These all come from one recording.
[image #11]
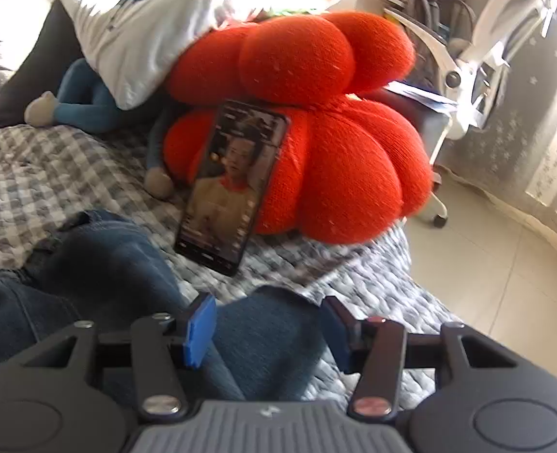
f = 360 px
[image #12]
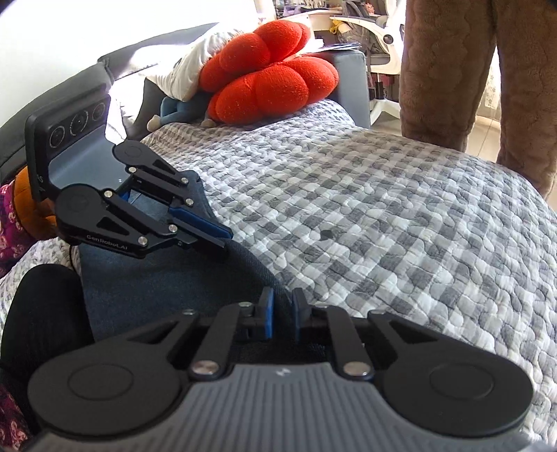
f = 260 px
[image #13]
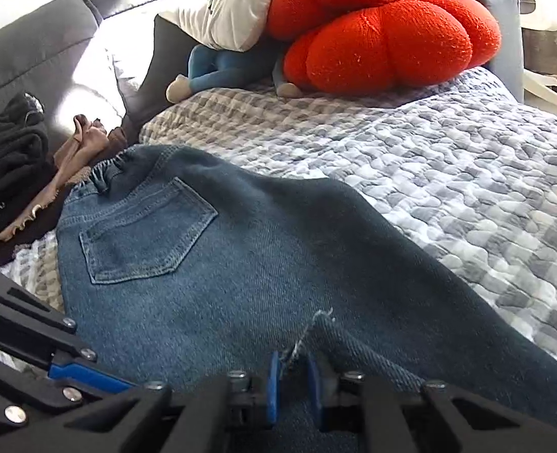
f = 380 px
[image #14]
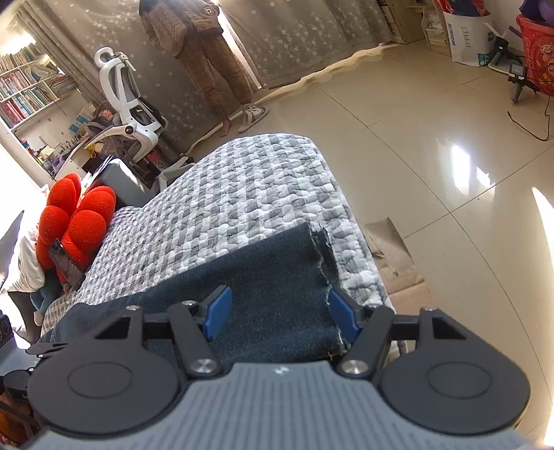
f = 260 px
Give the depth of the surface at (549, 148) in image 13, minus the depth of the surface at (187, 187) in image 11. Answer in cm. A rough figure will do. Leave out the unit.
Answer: -15
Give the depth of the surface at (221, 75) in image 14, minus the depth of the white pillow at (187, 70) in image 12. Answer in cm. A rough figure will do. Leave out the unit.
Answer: 108
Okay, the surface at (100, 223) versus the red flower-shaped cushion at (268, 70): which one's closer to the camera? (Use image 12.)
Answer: surface at (100, 223)
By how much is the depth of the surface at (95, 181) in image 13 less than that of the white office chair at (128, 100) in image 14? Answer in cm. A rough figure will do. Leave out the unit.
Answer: 81
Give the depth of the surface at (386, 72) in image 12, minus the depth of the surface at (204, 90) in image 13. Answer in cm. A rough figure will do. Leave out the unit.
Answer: 32
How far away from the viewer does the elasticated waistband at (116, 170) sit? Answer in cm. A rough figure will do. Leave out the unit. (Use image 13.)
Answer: 39
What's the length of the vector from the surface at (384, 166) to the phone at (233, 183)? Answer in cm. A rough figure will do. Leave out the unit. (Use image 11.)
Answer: 16
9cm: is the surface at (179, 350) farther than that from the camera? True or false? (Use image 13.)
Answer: true
